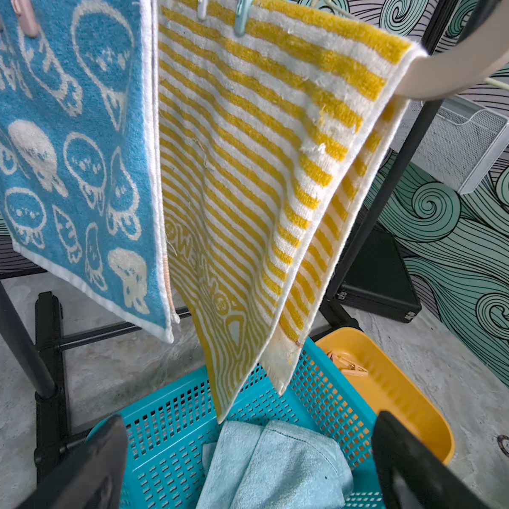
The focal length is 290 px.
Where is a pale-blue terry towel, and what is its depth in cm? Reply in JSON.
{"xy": [276, 465], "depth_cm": 39.9}
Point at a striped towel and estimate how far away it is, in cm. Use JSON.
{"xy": [282, 110], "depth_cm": 18.4}
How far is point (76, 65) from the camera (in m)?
0.18
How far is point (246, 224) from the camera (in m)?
0.26
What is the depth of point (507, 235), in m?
0.65
